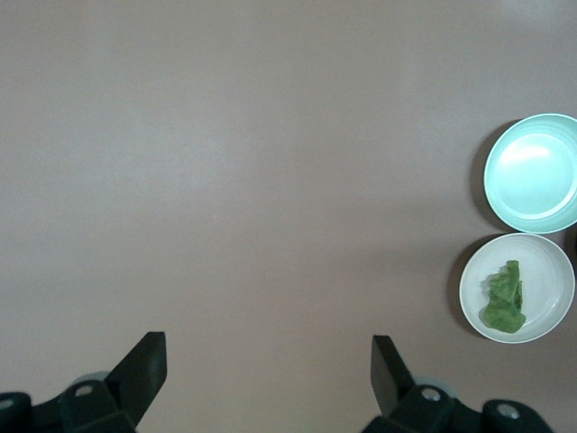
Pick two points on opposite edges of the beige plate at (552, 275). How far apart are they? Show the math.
Real size ~ 20.0 cm
Edges: (517, 233), (517, 343)
Size in the image = 343 - 233 = 110 px
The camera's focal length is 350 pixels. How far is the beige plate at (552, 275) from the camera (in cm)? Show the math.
Distance from the camera = focal length * real size / size in the image = 350 * 20.0 / 110 = 63.6 cm
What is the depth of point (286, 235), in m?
0.618
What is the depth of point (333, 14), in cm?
57.3
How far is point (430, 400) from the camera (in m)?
0.102
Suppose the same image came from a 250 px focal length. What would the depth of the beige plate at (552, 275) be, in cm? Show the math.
Distance from the camera = focal length * real size / size in the image = 250 * 20.0 / 110 = 45.5 cm
